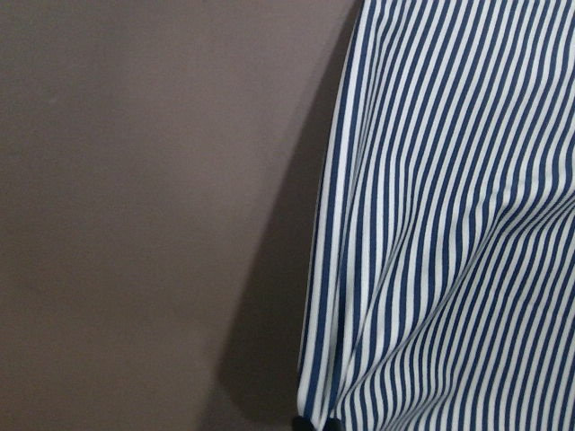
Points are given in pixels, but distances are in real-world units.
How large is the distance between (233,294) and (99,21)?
0.511 feet

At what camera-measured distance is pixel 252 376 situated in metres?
0.215

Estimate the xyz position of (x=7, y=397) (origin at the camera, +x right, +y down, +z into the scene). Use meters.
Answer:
(-0.136, 0.087, 0.202)

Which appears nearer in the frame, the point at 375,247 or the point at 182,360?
the point at 375,247

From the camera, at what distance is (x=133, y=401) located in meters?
0.208

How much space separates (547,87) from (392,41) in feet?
0.293

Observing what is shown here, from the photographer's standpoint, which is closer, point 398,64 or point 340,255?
point 340,255

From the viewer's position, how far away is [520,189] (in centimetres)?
21.5

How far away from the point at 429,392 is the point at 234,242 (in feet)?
0.403

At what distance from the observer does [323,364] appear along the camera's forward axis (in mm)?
167

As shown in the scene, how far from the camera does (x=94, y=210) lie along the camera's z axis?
209 millimetres

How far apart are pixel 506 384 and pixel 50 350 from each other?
0.764 ft

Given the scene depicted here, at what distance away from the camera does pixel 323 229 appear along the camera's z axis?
179 millimetres

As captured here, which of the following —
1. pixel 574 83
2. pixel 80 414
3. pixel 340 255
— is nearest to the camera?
pixel 340 255

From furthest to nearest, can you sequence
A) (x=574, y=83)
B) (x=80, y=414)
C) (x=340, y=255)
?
(x=574, y=83)
(x=80, y=414)
(x=340, y=255)

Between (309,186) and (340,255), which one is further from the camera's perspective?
(309,186)

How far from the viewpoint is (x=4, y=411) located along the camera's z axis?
20.1 cm

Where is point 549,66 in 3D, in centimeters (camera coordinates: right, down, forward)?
(14.2, -8.2, 22.6)

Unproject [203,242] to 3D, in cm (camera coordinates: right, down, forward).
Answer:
(-4.3, 1.3, 21.4)

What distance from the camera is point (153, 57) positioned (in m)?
0.215

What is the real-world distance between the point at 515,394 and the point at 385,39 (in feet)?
0.650

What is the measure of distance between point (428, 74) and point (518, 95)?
52mm

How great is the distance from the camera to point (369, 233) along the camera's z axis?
0.624ft
